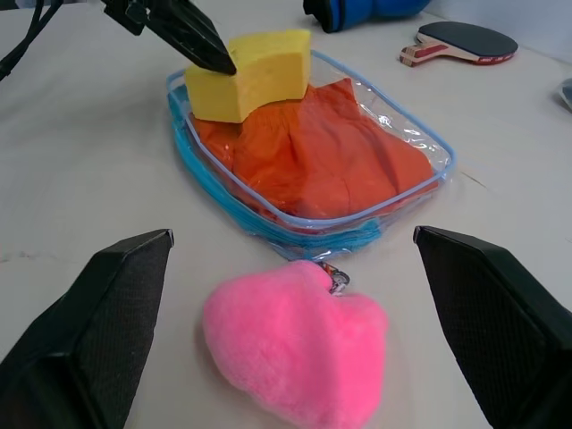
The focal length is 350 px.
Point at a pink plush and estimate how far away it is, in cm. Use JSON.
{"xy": [297, 346], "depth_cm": 15.9}
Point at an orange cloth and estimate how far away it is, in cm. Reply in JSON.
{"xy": [310, 154], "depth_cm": 29.4}
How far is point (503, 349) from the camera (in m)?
0.064
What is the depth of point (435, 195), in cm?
30.2
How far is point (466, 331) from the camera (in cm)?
7.6
